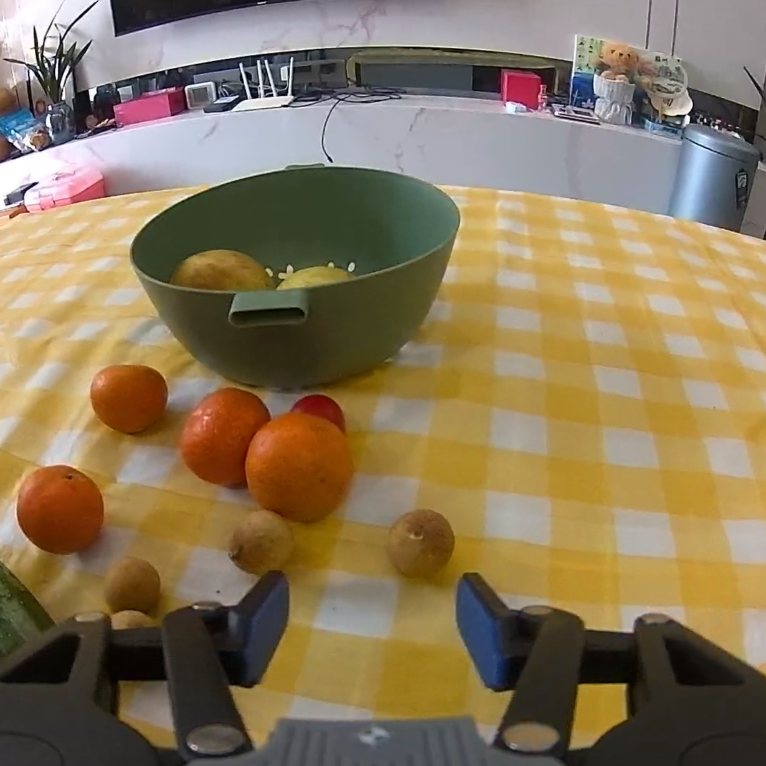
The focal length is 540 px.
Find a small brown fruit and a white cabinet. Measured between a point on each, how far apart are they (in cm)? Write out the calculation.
Small brown fruit: at (421, 543), depth: about 20.7 cm
White cabinet: at (382, 131), depth: about 148.3 cm
Difference across the image: about 106.3 cm
Depth difference = 148.3 - 20.7 = 127.6 cm
Distance = sqrt(difference across the image^2 + depth difference^2) = sqrt(106.3^2 + 127.6^2) = 166.1 cm
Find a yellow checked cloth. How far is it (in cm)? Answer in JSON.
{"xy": [670, 404], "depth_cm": 28.9}
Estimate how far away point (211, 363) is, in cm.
28.6
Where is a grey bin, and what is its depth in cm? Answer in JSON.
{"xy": [712, 177], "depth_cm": 116.1}
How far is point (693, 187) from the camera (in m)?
1.235
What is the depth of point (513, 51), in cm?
139.6
